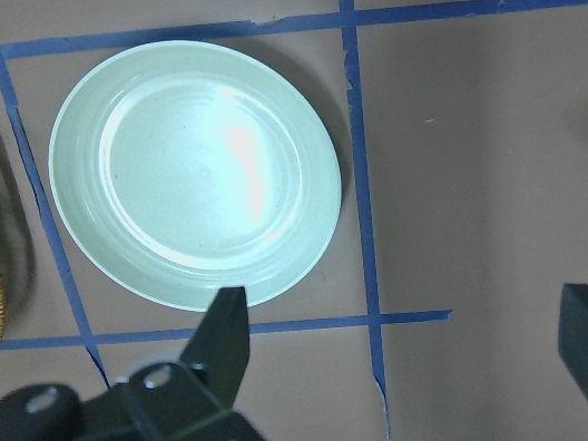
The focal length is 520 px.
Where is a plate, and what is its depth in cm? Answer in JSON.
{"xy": [196, 182], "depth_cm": 37.3}
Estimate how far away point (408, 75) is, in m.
0.35
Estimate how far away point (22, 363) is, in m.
0.44
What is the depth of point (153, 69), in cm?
33.7
